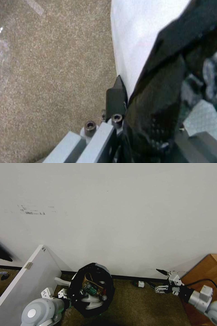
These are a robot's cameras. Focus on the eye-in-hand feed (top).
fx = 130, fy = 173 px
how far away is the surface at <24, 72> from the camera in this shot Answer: Roughly 30.2cm.
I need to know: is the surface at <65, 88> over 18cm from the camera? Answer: Yes.
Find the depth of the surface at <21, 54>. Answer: Roughly 29.5cm.
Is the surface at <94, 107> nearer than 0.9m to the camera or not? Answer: Yes.
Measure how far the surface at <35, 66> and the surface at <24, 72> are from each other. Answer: Roughly 2.5cm.
